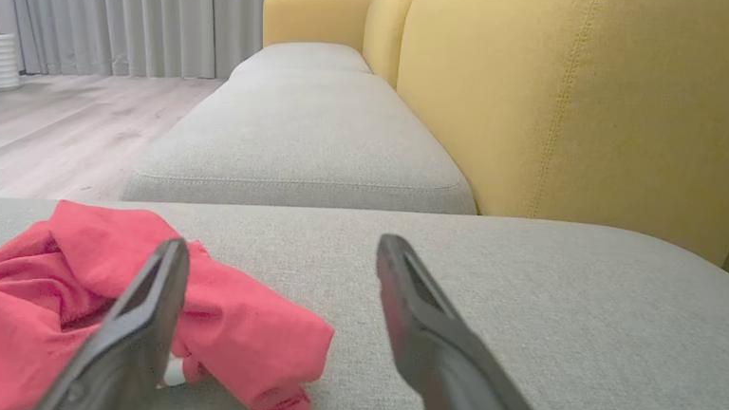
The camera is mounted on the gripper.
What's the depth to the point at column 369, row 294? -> 34.2 centimeters
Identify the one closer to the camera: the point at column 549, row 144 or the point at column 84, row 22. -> The point at column 549, row 144
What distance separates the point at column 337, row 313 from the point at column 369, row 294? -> 3.6 centimeters
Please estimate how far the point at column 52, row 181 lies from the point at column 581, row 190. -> 156.4 centimeters
